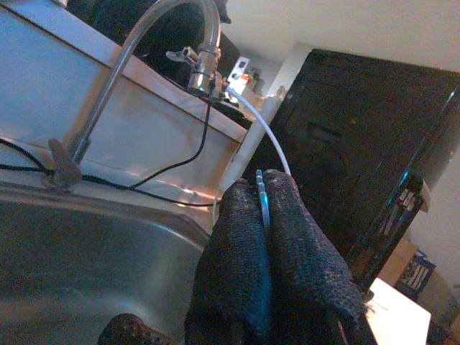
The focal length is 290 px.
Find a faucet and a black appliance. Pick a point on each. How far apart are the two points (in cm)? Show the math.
Faucet: at (205, 83), depth ≈ 30.8 cm
Black appliance: at (366, 129), depth ≈ 47.1 cm
Difference in the image plane ≈ 24.9 cm
Depth difference = 47.1 - 30.8 = 16.3 cm
Total distance = √(difference in the image plane² + depth difference²) = √(24.9² + 16.3²) = 29.8 cm
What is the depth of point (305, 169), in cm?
52.0
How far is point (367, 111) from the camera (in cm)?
47.7
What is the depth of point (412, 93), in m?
0.445
